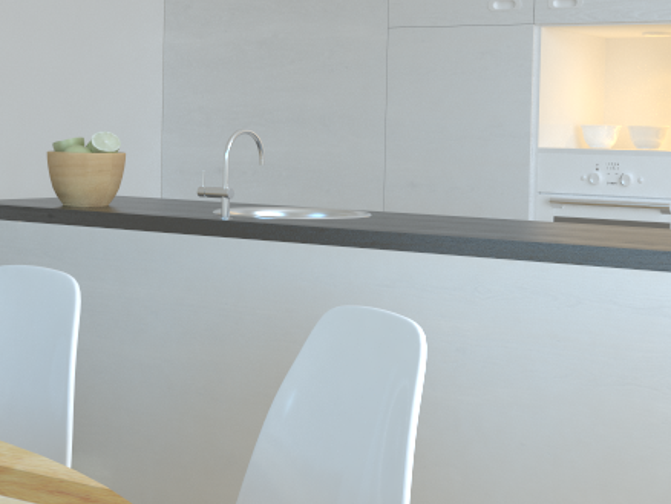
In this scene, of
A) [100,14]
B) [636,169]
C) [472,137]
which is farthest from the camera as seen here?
[100,14]

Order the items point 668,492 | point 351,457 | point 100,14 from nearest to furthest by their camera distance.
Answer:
point 351,457
point 668,492
point 100,14

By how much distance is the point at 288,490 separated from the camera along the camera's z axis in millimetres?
2099

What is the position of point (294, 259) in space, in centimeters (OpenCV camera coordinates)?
(-9, 2, 306)

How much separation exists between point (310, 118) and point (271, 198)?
1.19ft

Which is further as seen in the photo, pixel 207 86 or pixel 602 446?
pixel 207 86

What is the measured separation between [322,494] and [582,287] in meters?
0.85

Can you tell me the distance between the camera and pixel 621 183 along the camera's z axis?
14.8 feet

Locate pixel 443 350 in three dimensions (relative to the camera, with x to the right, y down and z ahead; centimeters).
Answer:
(23, 20, 285)

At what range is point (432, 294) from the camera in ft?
9.38

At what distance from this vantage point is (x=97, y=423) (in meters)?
3.44

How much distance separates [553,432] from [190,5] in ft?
10.8

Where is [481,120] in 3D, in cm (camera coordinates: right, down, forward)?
(52, -47, 479)

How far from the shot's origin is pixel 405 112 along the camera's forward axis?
4971 mm

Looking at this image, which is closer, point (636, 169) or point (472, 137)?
point (636, 169)

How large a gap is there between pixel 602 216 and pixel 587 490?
6.63ft

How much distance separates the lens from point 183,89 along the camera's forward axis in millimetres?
5571

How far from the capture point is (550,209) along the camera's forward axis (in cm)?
468

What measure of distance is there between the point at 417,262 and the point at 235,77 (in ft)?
8.86

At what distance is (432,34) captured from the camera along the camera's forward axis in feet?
16.0

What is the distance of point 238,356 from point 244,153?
2336 mm

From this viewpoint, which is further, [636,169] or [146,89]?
[146,89]

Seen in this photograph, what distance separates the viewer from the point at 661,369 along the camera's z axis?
258 centimetres
